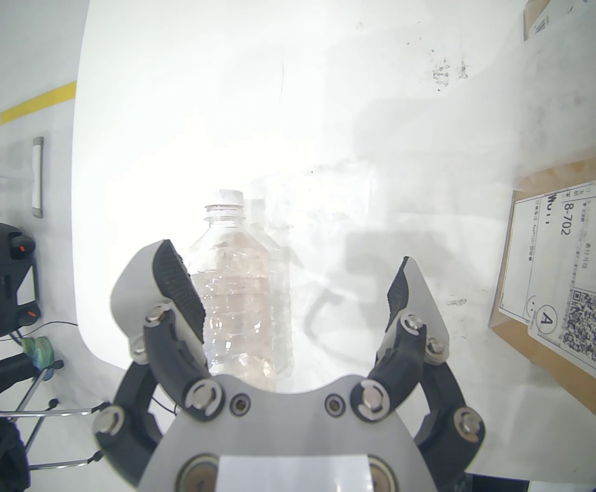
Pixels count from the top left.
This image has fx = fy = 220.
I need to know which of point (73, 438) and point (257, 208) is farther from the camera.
Point (73, 438).
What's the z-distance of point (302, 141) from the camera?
About 183 millimeters.
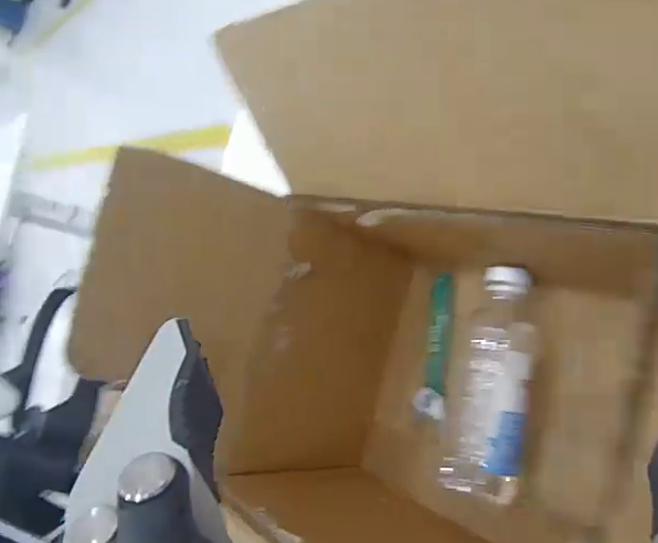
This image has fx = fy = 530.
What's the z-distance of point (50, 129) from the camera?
About 4452 millimeters.
